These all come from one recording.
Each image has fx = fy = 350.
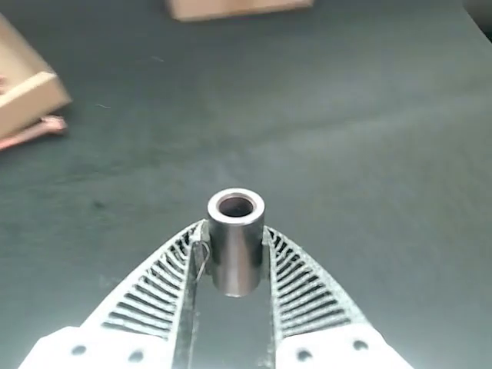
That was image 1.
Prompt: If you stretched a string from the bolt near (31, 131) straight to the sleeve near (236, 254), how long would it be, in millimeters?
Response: 327 millimeters

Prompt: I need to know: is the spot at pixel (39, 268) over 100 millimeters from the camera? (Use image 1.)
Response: yes

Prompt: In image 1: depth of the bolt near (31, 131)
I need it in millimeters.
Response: 356 millimeters

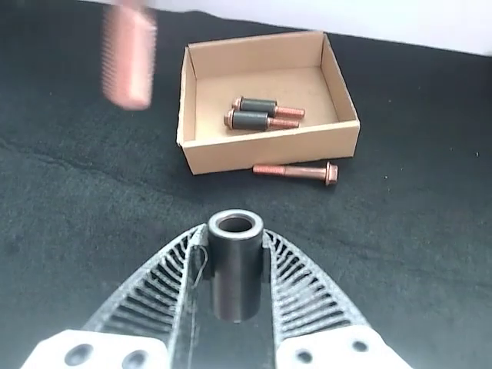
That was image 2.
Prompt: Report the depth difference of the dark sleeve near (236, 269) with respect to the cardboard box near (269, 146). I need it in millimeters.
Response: -186 millimeters

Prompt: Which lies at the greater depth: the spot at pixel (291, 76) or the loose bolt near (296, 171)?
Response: the spot at pixel (291, 76)

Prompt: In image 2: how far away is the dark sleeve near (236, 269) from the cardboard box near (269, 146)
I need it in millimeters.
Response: 197 millimeters

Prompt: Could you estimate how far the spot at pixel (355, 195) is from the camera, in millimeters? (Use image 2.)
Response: 305 millimeters

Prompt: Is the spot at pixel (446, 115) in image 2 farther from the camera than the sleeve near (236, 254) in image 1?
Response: yes

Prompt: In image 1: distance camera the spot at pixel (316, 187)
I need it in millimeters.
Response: 364 millimeters

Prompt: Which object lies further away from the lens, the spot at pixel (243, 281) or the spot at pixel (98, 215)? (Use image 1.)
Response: the spot at pixel (98, 215)

